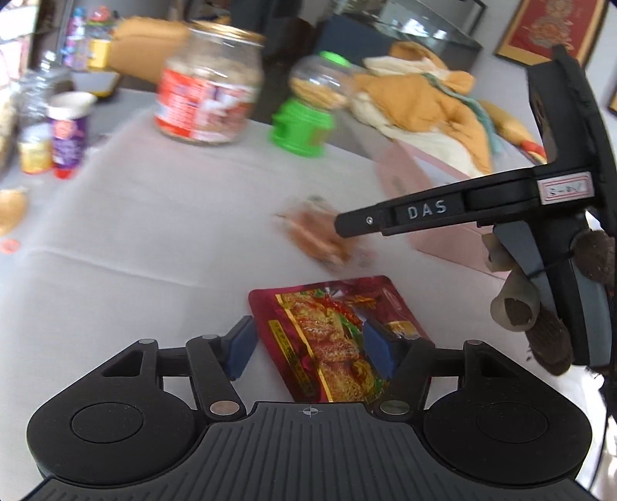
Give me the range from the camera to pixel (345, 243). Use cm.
I'd say 23.3 cm.
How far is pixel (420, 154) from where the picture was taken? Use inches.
Somewhere near 17.0 in.
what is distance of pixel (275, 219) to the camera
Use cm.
24.9 cm.
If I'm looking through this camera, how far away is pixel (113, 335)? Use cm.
It's roughly 12.3 cm from the lens.
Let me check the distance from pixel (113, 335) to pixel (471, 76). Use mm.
About 1578 mm apart.
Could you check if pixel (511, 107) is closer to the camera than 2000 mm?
Yep.
